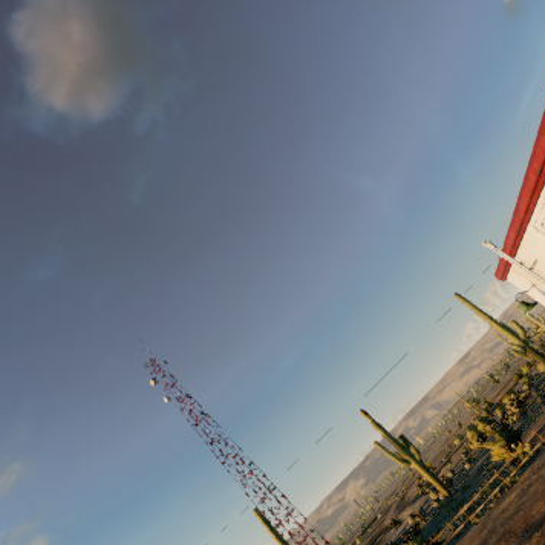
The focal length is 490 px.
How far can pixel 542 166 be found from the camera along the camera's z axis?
6.20 metres

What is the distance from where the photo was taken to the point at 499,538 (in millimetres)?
16506

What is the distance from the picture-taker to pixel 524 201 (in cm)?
742

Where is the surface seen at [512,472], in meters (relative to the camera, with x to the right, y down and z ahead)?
(11.65, 9.74, 23.72)

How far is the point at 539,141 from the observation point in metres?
5.78

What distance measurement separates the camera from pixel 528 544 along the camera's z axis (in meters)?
13.5

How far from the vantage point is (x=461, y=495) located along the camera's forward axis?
3544cm

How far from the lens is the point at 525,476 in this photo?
69.7 ft

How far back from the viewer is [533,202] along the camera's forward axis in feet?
24.0

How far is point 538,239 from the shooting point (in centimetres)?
853
